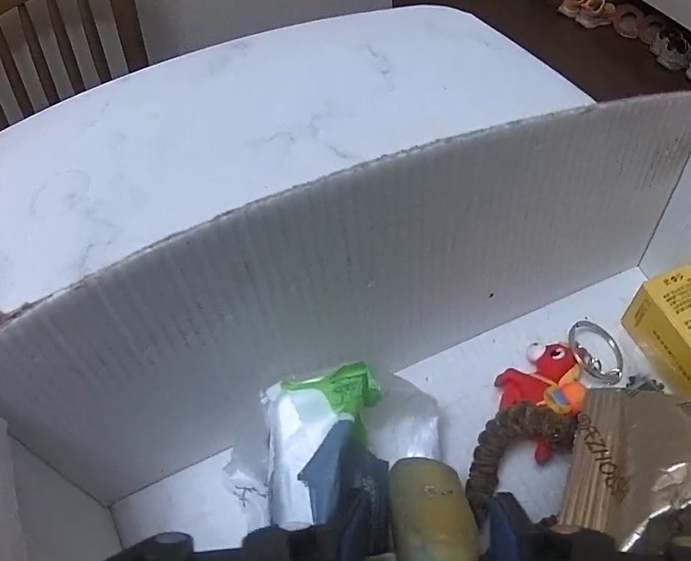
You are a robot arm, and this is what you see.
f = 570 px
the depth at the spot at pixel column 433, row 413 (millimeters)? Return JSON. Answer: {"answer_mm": 199}
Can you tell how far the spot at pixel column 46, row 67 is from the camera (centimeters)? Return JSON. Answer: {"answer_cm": 86.9}
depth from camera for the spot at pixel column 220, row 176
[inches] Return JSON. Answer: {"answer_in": 12.7}
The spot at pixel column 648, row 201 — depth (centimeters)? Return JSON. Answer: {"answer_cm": 21.6}
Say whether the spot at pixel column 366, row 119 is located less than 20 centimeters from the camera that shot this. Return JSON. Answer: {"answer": false}
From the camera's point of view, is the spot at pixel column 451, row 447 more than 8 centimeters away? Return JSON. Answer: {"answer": true}
